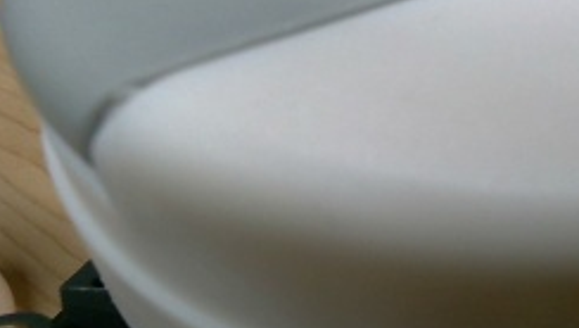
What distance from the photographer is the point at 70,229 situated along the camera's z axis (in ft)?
0.723

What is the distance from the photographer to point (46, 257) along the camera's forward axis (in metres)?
0.211

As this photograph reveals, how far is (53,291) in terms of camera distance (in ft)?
0.653

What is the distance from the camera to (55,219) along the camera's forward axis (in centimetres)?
22.5

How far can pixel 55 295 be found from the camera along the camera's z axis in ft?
0.647

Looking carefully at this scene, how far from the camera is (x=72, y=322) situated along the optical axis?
7.6 cm

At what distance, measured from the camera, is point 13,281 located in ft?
0.674

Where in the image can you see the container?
(459,191)
